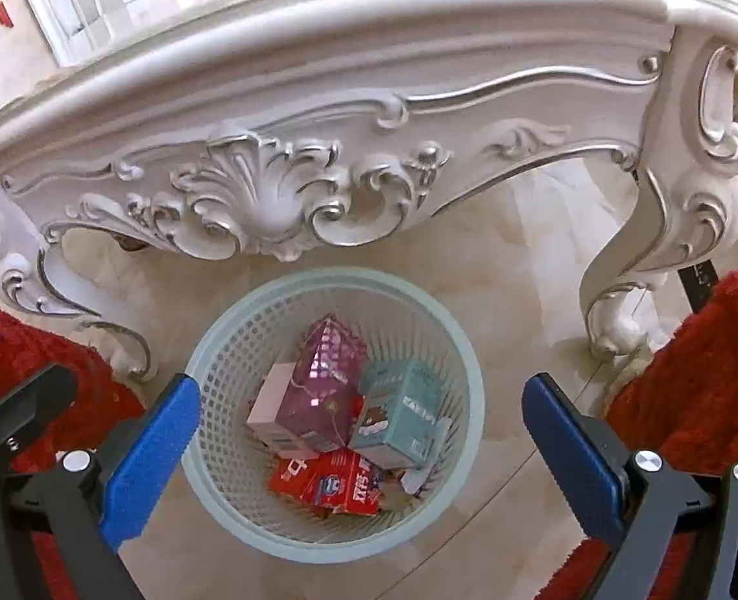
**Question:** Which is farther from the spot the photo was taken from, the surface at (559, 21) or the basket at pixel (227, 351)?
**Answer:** It would be the basket at pixel (227, 351).

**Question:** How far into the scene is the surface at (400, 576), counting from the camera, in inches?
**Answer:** Roughly 15.4 in from the viewpoint.

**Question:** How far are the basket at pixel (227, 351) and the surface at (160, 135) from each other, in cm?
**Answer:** They're about 20.7 cm apart.

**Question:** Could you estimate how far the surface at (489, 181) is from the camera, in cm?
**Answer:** Somewhere near 26.6 cm.

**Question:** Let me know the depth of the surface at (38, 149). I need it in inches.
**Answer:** Looks like 8.5 in.

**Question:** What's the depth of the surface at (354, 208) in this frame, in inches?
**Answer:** About 11.0 in from the camera.

